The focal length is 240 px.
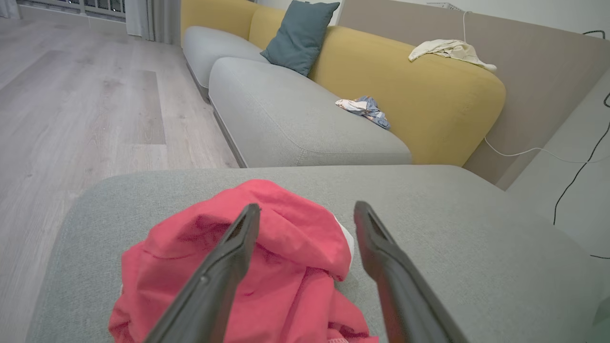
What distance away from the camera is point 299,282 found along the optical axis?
0.182 metres

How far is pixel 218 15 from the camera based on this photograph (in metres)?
2.187

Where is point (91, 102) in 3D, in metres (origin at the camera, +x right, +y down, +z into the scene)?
(-1.127, -0.365, 1.218)

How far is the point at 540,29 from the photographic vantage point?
2.597 ft

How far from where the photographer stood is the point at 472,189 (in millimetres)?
659

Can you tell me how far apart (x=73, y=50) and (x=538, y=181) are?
121.92 inches

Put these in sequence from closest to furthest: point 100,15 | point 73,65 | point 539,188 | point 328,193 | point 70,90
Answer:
point 328,193 < point 539,188 < point 70,90 < point 73,65 < point 100,15

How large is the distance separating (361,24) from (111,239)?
160.2 cm

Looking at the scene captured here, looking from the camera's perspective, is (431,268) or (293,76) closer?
(431,268)

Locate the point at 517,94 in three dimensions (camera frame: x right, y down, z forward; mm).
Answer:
(801, -287, 863)

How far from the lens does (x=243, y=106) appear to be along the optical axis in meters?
0.946

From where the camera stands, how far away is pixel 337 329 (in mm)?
183

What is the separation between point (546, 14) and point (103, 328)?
1697mm

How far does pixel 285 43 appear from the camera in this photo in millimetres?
1488

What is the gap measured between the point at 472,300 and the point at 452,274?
4.1 centimetres

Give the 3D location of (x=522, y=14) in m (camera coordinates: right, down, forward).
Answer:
(1.027, -0.738, 1.058)

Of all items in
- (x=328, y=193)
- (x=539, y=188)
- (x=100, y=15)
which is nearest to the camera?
(x=328, y=193)

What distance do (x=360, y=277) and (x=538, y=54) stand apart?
1.065 m

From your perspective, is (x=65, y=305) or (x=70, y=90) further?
(x=70, y=90)

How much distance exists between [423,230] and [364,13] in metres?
1.437

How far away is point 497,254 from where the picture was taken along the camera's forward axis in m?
0.429

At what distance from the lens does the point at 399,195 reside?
20.04 inches
